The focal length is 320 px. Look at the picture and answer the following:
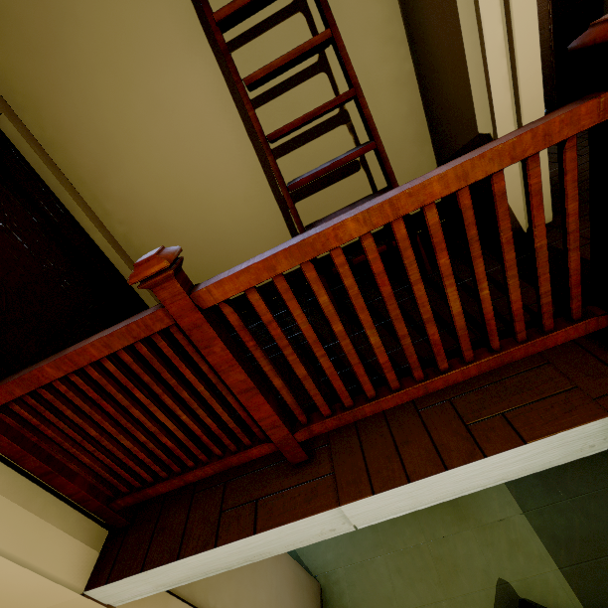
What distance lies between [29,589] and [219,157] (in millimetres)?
2655

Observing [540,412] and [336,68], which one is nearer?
[540,412]

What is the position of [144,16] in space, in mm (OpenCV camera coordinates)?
(-1021, -1839, 2066)

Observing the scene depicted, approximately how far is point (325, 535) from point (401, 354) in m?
0.92

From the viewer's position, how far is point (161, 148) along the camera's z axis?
2.42 metres

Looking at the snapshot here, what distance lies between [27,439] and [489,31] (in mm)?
2873

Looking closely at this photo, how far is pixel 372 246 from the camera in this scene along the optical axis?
1.02 meters

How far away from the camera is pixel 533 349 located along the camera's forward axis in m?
1.24

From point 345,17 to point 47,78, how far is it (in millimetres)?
2048

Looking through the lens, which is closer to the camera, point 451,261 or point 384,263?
point 451,261

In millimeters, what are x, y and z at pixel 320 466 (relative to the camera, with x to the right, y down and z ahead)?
(72, 716, 1388)

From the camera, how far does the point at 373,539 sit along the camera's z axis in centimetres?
373

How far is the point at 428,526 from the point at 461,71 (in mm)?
4277

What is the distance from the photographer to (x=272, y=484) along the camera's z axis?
55.9 inches

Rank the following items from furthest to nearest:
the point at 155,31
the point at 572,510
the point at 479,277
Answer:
1. the point at 572,510
2. the point at 155,31
3. the point at 479,277

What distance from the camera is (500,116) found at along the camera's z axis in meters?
1.80

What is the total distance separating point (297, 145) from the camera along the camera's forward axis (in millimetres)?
2468

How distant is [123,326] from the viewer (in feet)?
3.53

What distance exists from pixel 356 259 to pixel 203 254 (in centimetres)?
142

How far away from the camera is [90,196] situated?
8.32 feet

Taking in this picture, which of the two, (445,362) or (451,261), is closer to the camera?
(445,362)

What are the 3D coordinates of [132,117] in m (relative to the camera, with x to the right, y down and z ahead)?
(-1.24, -1.34, 2.31)

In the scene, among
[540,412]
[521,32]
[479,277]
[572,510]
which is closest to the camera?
[479,277]
